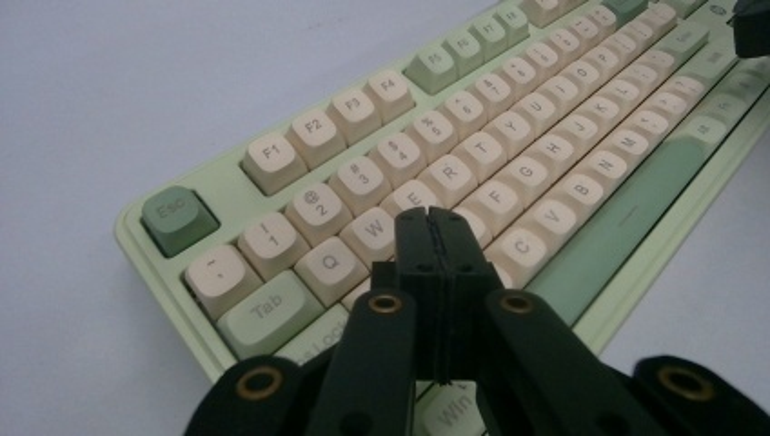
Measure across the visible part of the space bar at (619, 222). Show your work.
Physical size ≈ 1.7 cm
Edge pixels: (602, 207), (639, 241)
Apparent size = √((639 − 602)² + (241 − 207)²) = 50 px
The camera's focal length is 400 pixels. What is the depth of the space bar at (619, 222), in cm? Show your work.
Depth = focal length × physical size ÷ apparent size = 400 × 1.7 ÷ 50 = 13.6 cm
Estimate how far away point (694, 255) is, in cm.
16.9
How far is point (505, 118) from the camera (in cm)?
16.6
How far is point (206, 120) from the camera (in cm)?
20.2
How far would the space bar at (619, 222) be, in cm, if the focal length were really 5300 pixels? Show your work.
Depth = focal length × physical size ÷ apparent size = 5300 × 1.7 ÷ 50 = 180.2 cm
